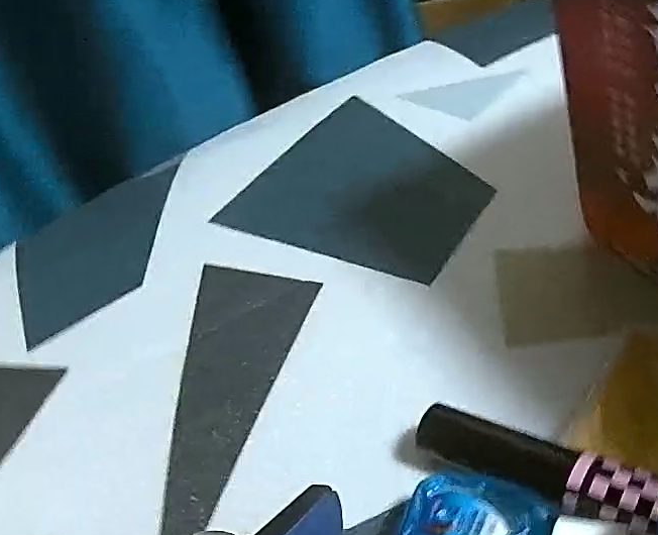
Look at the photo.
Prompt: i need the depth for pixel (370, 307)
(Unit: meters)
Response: It's 0.257 metres away.

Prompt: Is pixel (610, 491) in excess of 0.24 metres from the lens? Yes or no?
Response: no

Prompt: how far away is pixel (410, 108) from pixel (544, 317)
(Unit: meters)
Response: About 0.161 metres apart.

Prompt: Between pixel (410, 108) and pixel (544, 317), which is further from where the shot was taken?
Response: Pixel (410, 108) sits farther back.

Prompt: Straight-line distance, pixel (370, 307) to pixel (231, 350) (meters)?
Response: I'd say 0.051 metres.

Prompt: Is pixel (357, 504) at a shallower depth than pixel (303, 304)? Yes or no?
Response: yes

